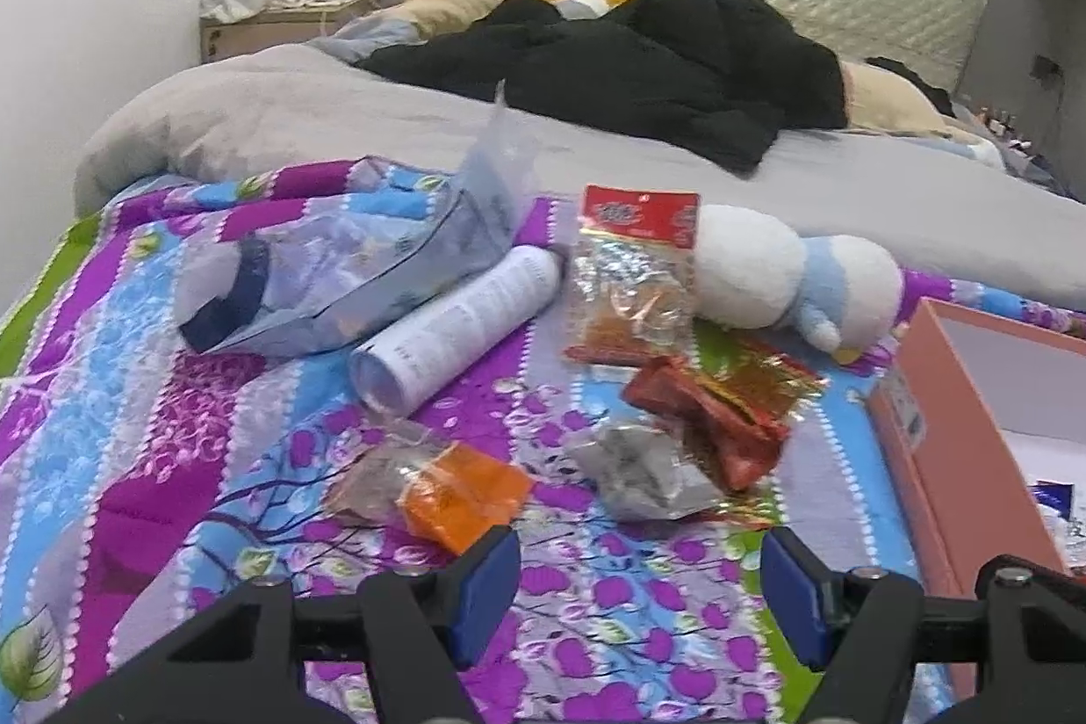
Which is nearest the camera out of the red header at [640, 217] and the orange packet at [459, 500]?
Looks like the orange packet.

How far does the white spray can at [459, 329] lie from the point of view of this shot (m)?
About 0.456 m from the camera.

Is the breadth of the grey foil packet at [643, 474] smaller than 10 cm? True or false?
True.

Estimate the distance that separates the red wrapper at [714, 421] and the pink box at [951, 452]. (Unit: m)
It comes to 0.170 m.

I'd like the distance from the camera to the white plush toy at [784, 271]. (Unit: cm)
Somewhere near 54.2 cm.

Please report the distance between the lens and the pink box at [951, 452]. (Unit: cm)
It's roughly 41.9 cm from the lens.

